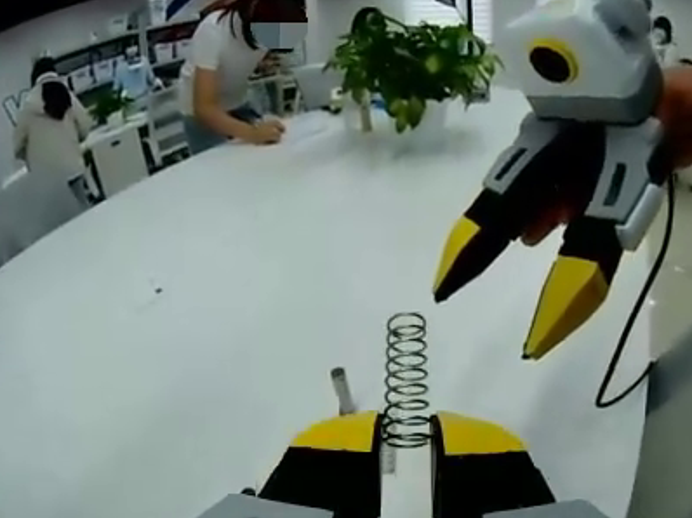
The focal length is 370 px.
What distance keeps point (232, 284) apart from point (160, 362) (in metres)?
0.148

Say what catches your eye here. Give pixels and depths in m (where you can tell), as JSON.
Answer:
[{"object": "spring", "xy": [407, 376]}, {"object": "pin", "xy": [338, 383], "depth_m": 0.266}]

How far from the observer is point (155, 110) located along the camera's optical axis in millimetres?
2544

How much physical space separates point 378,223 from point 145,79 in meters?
4.279

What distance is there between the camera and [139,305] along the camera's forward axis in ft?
1.519

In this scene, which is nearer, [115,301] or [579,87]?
[579,87]

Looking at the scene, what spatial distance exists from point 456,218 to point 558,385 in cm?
32.4

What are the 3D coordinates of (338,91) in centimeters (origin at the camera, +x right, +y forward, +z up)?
(-5.0, 133.9, 65.2)

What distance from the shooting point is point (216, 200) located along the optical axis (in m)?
0.732

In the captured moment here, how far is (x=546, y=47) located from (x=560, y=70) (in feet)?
0.045

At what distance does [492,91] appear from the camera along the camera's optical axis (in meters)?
1.577

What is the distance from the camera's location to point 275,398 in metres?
0.318

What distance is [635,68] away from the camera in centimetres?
11.3

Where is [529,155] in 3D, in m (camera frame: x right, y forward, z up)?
(0.102, 0.183, 0.059)

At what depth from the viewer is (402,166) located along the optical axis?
75.6 cm

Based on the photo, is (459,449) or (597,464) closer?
(459,449)

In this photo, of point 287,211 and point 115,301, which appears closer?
point 115,301

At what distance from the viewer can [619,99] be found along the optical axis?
12.5 centimetres
